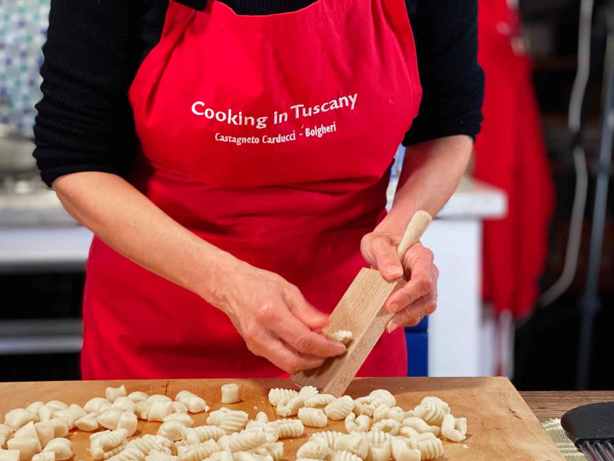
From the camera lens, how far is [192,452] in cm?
82

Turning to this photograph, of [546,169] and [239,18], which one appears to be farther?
[546,169]

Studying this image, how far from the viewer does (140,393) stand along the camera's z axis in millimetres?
970

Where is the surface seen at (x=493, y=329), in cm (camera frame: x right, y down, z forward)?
(54, 29, 255)

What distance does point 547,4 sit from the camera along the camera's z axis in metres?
3.80

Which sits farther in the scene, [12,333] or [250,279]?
[12,333]

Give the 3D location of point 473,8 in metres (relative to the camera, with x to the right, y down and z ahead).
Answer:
(0.23, -0.31, 1.21)

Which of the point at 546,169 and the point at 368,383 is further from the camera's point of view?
the point at 546,169

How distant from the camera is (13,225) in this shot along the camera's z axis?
1.74 m

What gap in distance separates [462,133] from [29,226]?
931mm

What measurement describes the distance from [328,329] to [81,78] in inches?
16.6

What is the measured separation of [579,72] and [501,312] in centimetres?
97

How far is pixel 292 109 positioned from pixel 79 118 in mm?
261

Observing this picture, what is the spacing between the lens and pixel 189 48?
106 cm

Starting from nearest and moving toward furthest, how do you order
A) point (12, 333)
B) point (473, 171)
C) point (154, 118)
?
point (154, 118), point (12, 333), point (473, 171)

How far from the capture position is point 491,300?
250cm

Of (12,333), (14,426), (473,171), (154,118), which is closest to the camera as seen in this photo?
(14,426)

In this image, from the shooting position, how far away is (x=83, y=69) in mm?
1044

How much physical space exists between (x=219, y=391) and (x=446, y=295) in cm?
88

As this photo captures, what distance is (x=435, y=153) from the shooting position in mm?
1245

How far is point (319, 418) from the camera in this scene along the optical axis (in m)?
0.92

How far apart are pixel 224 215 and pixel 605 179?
5.98 ft

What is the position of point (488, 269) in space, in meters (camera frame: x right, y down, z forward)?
(0.51, 0.11, 2.50)
